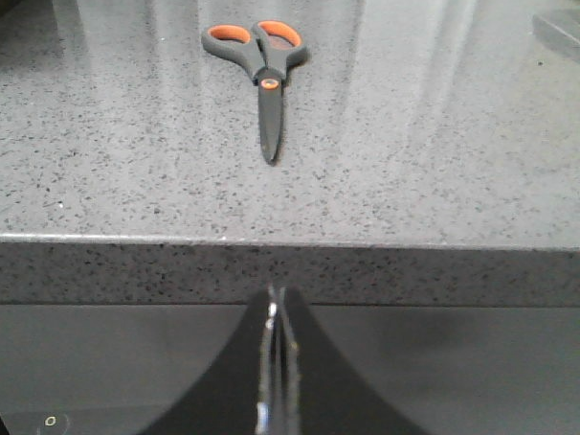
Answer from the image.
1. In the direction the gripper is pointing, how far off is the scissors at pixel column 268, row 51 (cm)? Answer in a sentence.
The fingertips would draw even with the scissors at pixel column 268, row 51 after a forward move of 25.5 cm.
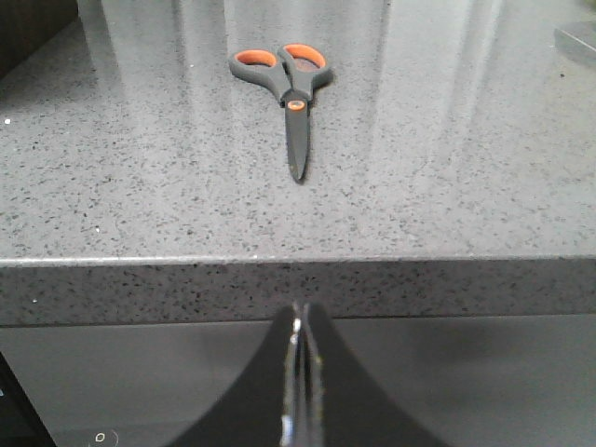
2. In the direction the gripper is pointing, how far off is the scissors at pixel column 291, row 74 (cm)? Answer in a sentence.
The fingertips would draw even with the scissors at pixel column 291, row 74 after a forward move of 25.8 cm.
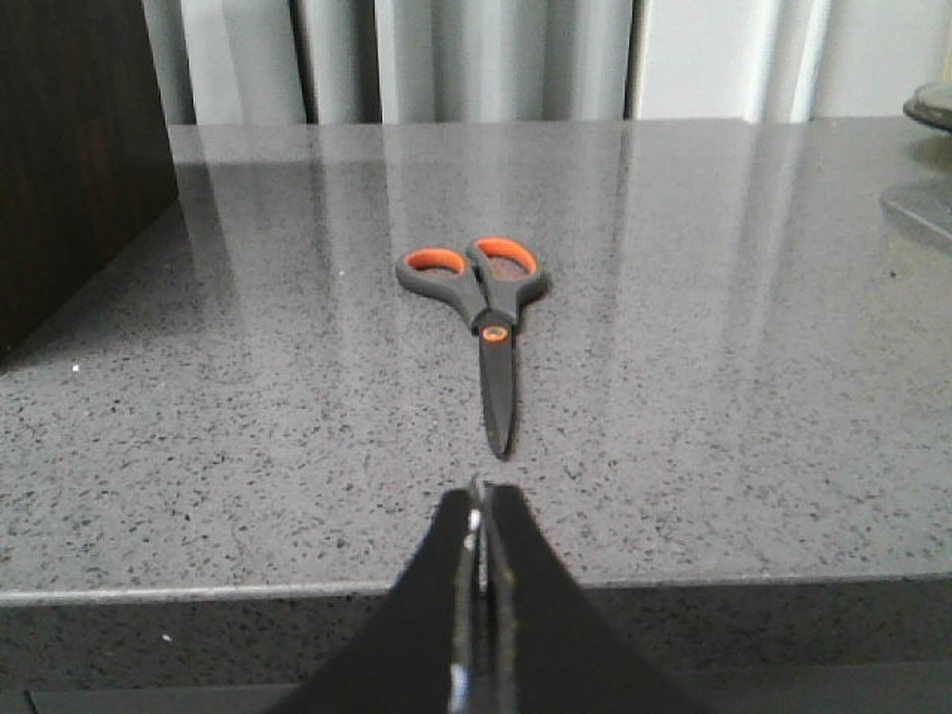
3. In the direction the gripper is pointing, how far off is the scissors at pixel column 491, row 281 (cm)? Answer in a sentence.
The fingertips would draw even with the scissors at pixel column 491, row 281 after a forward move of 26.0 cm.
